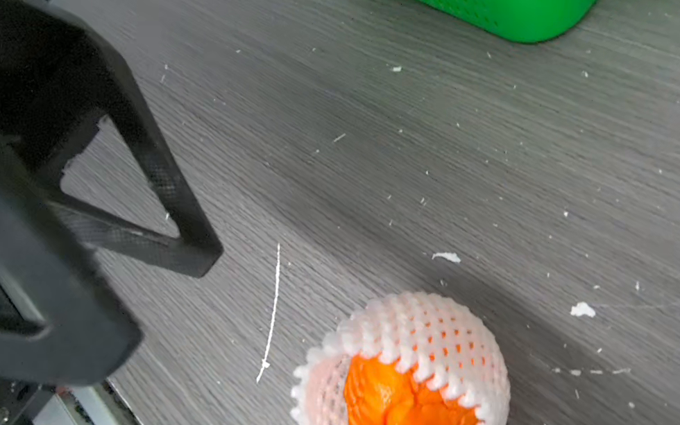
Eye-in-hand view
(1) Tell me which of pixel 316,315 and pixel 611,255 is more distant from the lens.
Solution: pixel 316,315
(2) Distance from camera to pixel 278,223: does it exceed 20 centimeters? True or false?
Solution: true
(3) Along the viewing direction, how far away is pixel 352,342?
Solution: 16.3 centimeters
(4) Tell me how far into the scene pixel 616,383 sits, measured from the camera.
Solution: 17.8 centimeters
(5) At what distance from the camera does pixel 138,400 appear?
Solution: 30.3 centimeters
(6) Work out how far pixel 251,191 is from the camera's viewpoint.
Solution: 33.4 centimeters
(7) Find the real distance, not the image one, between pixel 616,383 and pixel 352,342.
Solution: 12.0 centimeters
